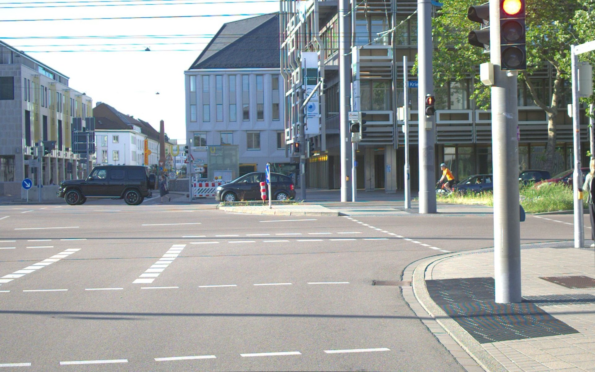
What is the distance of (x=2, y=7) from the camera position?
33494mm

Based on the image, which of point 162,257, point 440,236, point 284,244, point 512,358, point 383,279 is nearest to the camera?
point 512,358

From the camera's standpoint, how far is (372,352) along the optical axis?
8650mm

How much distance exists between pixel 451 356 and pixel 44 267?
9.01 metres

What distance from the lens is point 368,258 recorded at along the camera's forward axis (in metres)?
17.1

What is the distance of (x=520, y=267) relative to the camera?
15086 millimetres

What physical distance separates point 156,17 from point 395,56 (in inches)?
1219

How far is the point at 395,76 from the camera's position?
65668 mm

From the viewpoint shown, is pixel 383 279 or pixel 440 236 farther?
pixel 440 236

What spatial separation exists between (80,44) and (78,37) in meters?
2.90

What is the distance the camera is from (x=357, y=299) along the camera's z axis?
472 inches

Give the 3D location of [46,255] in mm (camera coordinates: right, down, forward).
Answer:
(-4251, 1239, 18130)

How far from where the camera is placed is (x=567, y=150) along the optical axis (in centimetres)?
7111

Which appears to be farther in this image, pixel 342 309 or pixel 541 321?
pixel 342 309

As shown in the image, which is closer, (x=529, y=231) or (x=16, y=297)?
(x=16, y=297)

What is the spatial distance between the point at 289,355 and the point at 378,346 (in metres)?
0.84

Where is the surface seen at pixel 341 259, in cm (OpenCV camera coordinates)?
(74, 123, 1697)

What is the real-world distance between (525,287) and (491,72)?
54767 millimetres

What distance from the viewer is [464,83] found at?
231 ft

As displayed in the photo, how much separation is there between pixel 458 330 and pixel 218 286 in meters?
4.14

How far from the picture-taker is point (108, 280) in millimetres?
13942

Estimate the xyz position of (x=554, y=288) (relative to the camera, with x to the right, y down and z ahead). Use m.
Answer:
(3.14, 1.28, 12.86)

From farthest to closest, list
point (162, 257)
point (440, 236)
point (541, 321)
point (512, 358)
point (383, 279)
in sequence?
point (440, 236) > point (162, 257) > point (383, 279) > point (541, 321) > point (512, 358)
